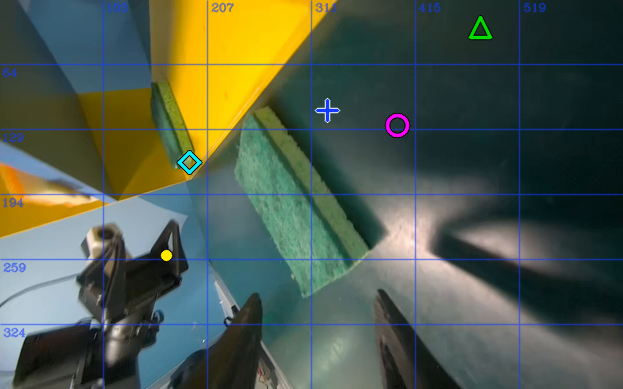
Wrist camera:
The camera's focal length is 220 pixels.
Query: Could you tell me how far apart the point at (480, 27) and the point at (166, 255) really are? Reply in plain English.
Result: Straight-line distance, the point at (480, 27) to the point at (166, 255): 41.7 cm.
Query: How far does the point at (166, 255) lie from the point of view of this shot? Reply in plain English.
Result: The range from the camera to the point at (166, 255) is 33.6 cm.
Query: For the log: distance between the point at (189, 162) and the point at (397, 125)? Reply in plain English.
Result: The distance separating the point at (189, 162) and the point at (397, 125) is roughly 36.6 cm.
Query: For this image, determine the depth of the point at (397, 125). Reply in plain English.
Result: The distance from the camera to the point at (397, 125) is 9.3 cm.
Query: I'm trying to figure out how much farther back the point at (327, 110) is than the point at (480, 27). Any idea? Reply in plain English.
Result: The front-to-back separation from the point at (480, 27) back to the point at (327, 110) is 5.6 cm.
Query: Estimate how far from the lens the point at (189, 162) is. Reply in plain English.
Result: Seen from the camera, the point at (189, 162) lies at a depth of 36.6 cm.
